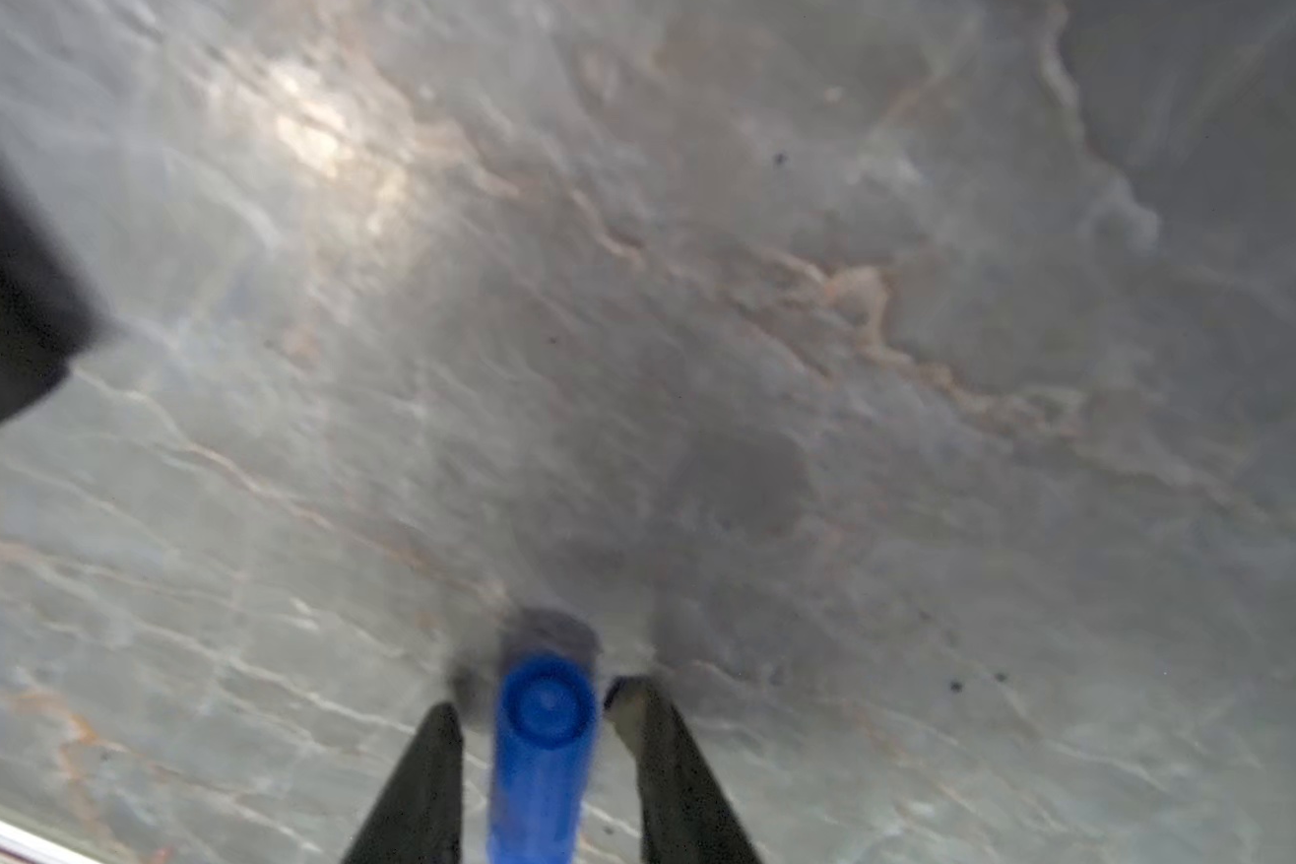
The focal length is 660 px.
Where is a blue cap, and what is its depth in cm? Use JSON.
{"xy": [544, 709], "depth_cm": 8.9}
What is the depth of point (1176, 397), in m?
0.062
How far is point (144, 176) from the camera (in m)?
0.061
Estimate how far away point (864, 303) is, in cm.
6.0
